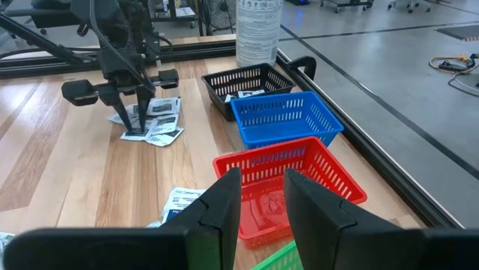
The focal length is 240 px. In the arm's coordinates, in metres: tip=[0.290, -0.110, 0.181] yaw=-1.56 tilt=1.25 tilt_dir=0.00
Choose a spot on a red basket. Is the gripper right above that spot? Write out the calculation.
Red basket: pixel (303, 154)
Spot straight below the gripper: below the picture
Gap right in the picture ≈ 0.086 m
Gap up in the picture ≈ 0.181 m
Picture right, in the arm's axes = (cos(yaw), sin(yaw)) = (cos(-1.56), sin(-1.56)) = (0.011, -1.000)
Picture up, in the arm's axes = (-sin(yaw), cos(yaw)) = (1.000, 0.011)
Move = gap right · picture right + gap up · picture up = 0.086 · (0.011, -1.000) + 0.181 · (1.000, 0.011) = (0.182, -0.084) m
Target = tip + move = (0.290, -0.110) + (0.182, -0.084) = (0.472, -0.194) m
Distance to move = √(0.182² + (-0.084)²) = 0.200 m
Lined up (within 0.02 m)? 0.200 ≥ 0.02, so no
